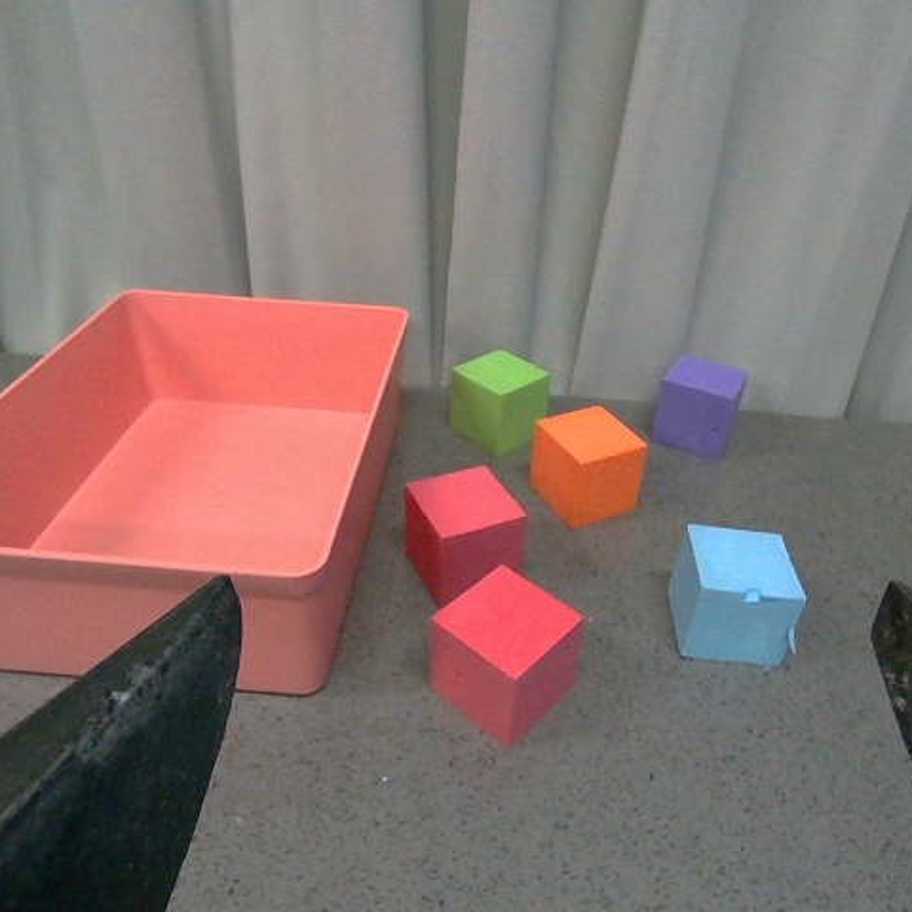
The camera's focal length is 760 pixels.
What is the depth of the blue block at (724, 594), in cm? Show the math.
True size ≈ 8.3 cm
Endpoints: (669, 588), (803, 603)
Size in pixels = √((803 − 669)² + (603 − 588)²) = 135 px
Distance = focal length × true size / size in pixels = 760 × 8.3 / 135 = 46.7 cm
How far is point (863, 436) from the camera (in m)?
0.704
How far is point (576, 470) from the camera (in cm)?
53.4
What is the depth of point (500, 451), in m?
0.637
